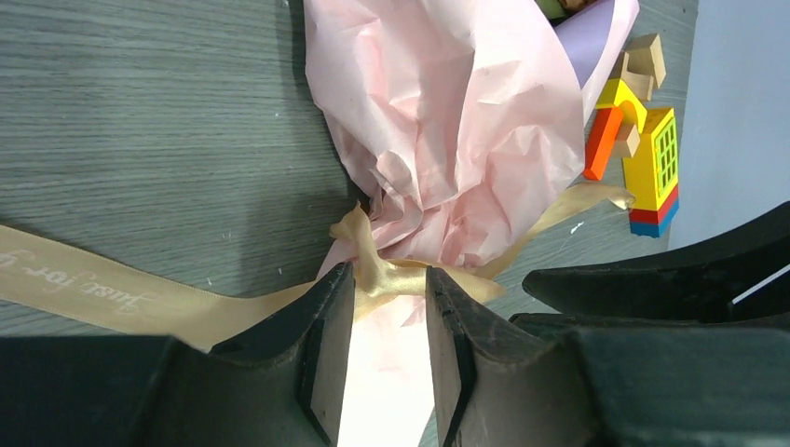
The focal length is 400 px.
Say the tan ribbon at (64,281) is blown rightward. Does it drift toward the middle or the edge of the image?

the middle

If the arm drove the camera straight at either of the blue block at (651,230) or the tan ribbon at (64,281) at the same speed, which would leave more time to stop before impact?

the blue block

If this photo were mirrored by mistake, on which side of the blue block at (651,230) would the tan ribbon at (64,281) appear, left or right?

right

To back off from the blue block at (651,230), should the gripper head left or right in the camera's view?

left

